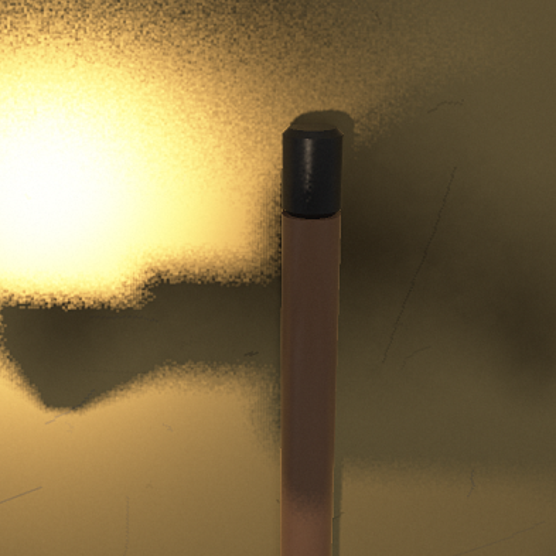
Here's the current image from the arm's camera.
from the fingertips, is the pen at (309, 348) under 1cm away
no
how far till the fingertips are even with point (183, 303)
Point (183, 303) is 25mm ahead.
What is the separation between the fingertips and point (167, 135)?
Around 60mm to point (167, 135).
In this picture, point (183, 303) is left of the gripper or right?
left
